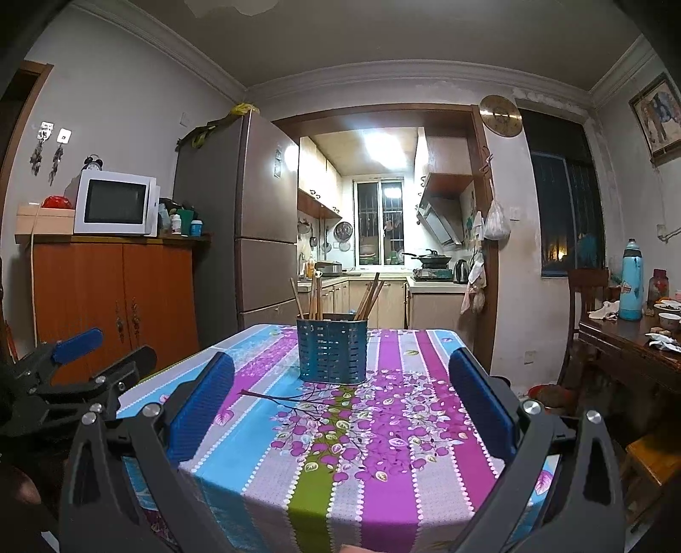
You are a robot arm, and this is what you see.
The surface at (353, 145) lies at roughly 9.0 feet from the camera.
Relative to the camera, the surface at (531, 360) sits at a depth of 4.8 feet.
The surface at (253, 135) appears at a camera distance of 3.7 feet.
